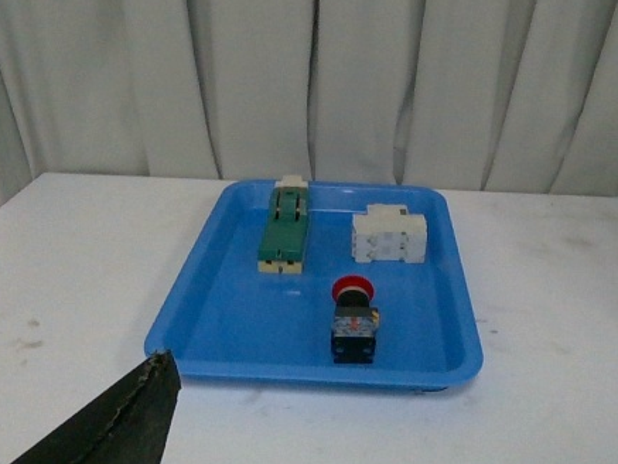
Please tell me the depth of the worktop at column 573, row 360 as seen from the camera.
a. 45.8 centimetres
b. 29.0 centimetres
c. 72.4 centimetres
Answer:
a. 45.8 centimetres
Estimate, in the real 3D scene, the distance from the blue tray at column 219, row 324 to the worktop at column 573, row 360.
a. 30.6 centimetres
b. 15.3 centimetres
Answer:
a. 30.6 centimetres
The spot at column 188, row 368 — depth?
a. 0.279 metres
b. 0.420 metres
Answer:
b. 0.420 metres
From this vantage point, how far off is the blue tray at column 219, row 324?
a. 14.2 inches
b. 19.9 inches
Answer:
b. 19.9 inches
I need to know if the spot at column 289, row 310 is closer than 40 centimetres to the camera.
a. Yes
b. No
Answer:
b. No
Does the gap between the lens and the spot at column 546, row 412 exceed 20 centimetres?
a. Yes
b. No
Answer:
a. Yes
